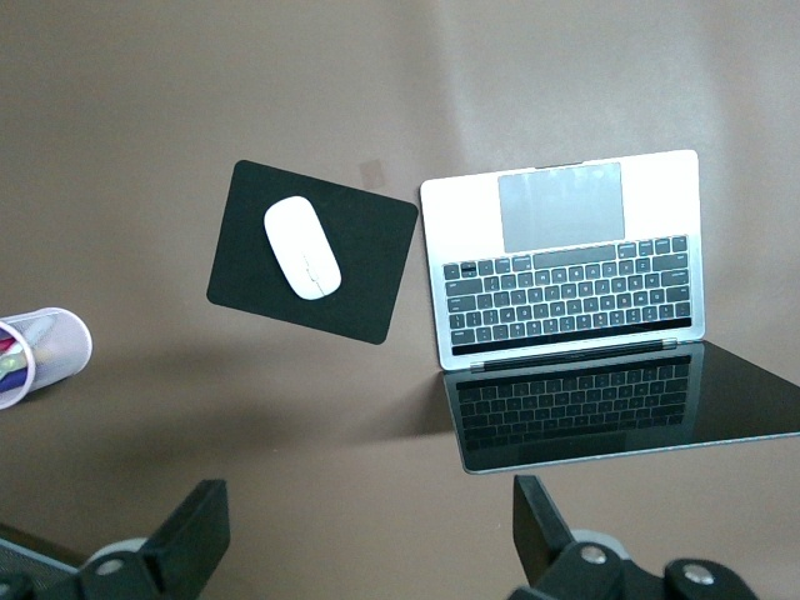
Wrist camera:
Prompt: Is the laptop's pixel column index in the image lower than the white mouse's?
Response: no

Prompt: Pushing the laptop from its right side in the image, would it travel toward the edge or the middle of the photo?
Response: the middle

